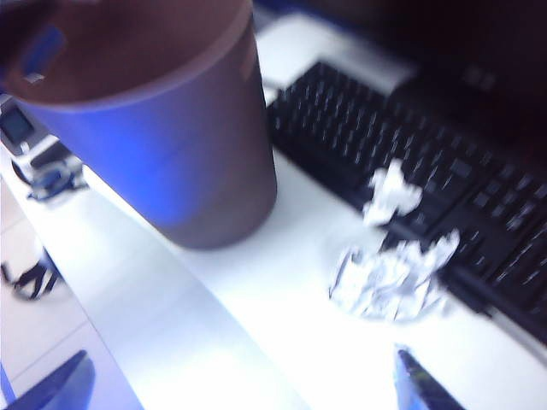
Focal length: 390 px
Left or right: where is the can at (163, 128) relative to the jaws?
left

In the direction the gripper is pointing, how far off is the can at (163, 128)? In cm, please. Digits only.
20.5

